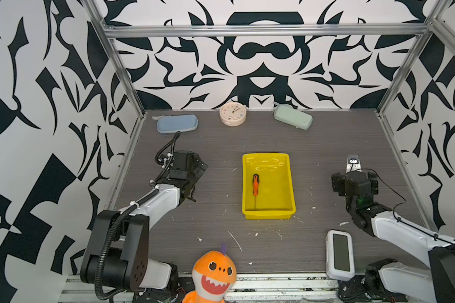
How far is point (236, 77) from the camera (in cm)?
114.7
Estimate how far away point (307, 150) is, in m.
1.142
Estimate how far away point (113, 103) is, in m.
1.057
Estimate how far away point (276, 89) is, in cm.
118.7
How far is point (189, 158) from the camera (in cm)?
74.5
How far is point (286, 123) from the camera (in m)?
1.176
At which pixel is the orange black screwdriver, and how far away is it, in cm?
(256, 177), 97.5 cm
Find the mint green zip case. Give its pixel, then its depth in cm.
(297, 117), 118.3 cm
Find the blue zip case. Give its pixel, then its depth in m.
(177, 122), 1.151 m
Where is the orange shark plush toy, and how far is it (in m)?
(214, 272), 0.710 m
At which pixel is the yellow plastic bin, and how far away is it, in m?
(274, 200), 0.936 m
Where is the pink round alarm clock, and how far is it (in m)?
(232, 114), 1.189 m
